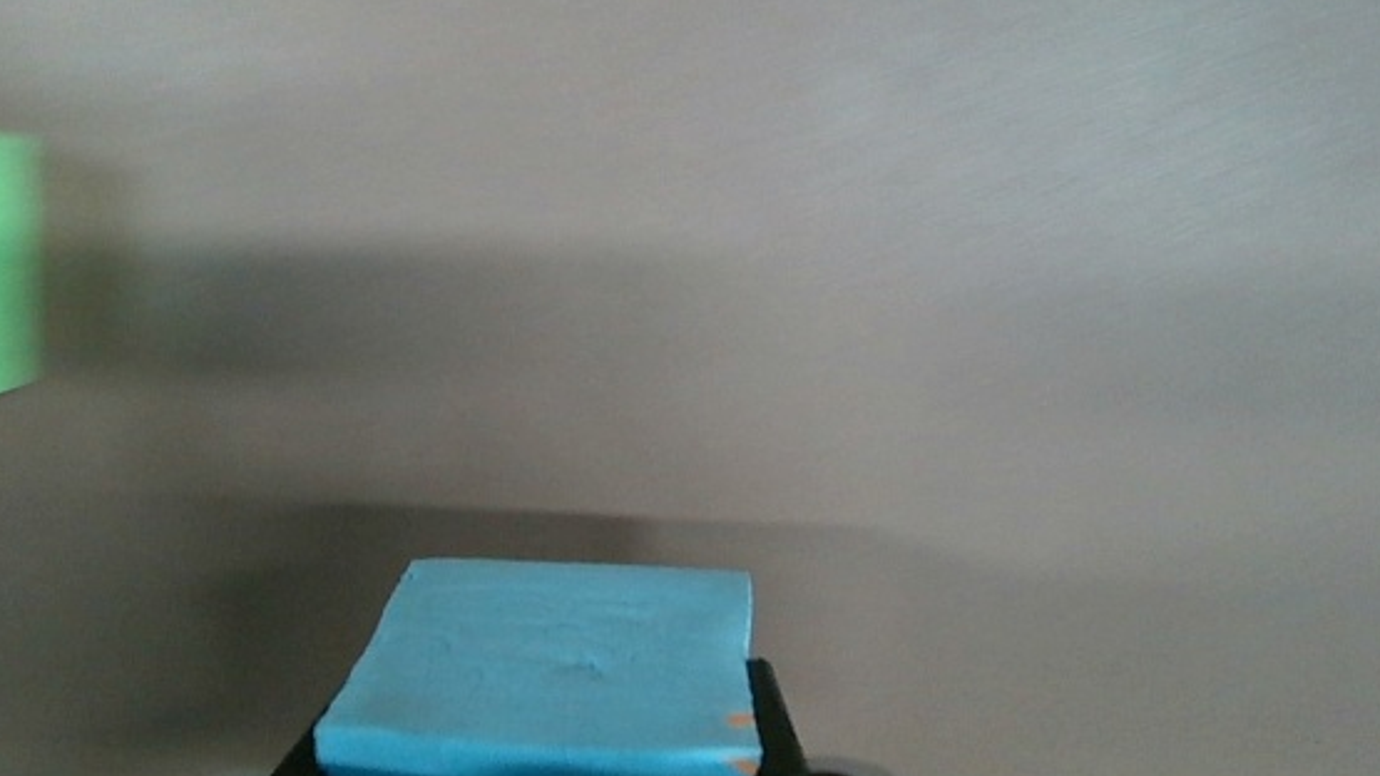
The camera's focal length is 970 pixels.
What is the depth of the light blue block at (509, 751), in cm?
12.6
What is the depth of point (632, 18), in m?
0.210
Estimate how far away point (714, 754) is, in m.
0.120
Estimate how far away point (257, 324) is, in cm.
22.5
